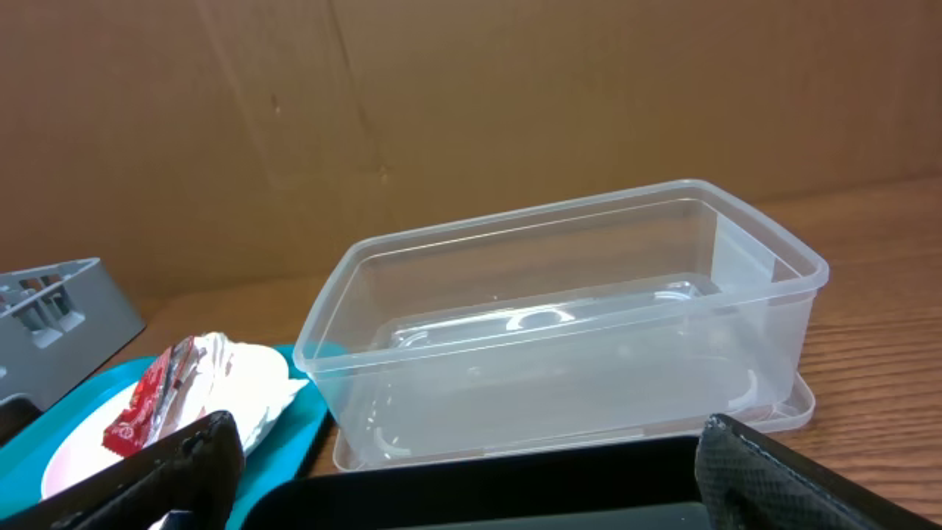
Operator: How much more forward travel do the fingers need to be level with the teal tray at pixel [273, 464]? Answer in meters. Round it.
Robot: Roughly 0.18 m
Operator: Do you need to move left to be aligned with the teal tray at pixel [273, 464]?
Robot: Yes
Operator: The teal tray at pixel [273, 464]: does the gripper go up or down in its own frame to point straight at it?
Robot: Down
